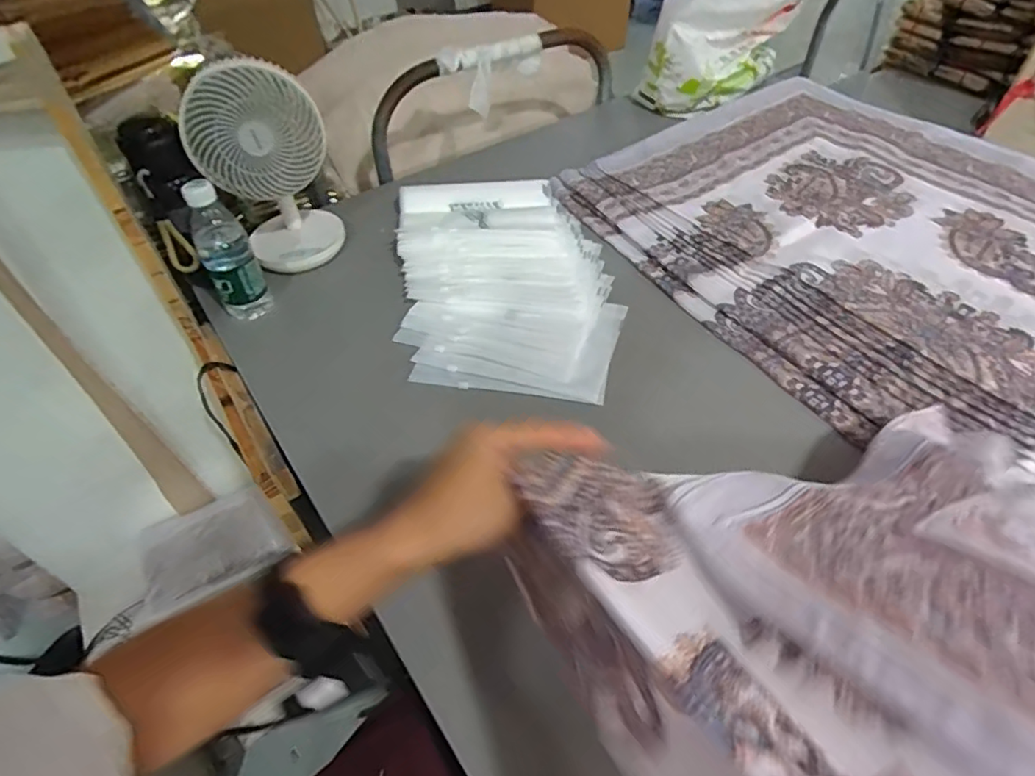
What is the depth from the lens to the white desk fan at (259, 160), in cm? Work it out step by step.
Edge pixels: (207, 64), (336, 255)
Real span across the view ≈ 30.5 cm
Span in pixels = √((336 - 207)² + (255 - 64)²) = 230 px
Focal length ≈ 590 px
Depth = focal length × real span / span in pixels = 590 × 30.5 / 230 = 78.2 cm
